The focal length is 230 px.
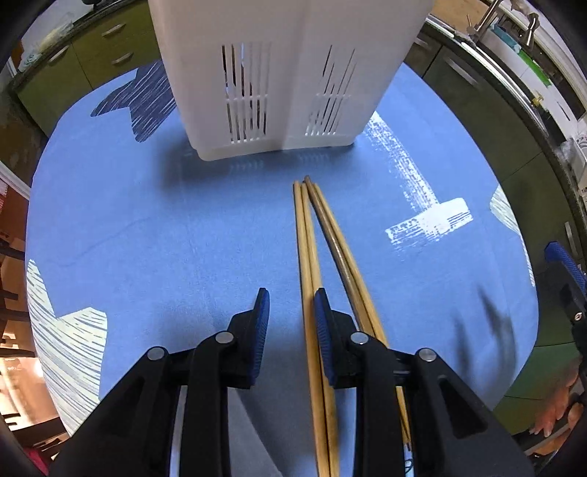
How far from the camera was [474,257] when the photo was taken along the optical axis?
0.548ft

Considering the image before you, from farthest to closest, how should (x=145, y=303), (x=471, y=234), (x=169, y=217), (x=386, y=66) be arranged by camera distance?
(x=471, y=234), (x=169, y=217), (x=145, y=303), (x=386, y=66)

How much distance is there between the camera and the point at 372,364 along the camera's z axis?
0.063 metres

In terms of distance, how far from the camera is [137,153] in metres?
0.157

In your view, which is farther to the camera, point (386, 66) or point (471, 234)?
point (471, 234)

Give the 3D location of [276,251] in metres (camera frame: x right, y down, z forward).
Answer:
(-0.009, 0.007, 0.146)

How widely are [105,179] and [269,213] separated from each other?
15.7cm

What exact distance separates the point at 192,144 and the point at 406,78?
334mm

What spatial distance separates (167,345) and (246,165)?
14.0cm

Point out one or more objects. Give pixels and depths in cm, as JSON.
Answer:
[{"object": "white slotted utensil holder", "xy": [286, 73], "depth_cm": 9.7}]

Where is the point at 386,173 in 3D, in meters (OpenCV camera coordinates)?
(0.083, -0.058, 0.179)

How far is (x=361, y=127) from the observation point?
0.158m

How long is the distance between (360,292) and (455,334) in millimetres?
103

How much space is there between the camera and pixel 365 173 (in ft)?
0.575

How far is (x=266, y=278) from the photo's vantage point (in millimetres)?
140

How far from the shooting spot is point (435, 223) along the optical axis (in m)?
0.171

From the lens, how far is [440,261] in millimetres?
160

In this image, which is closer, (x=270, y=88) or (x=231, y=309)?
(x=270, y=88)
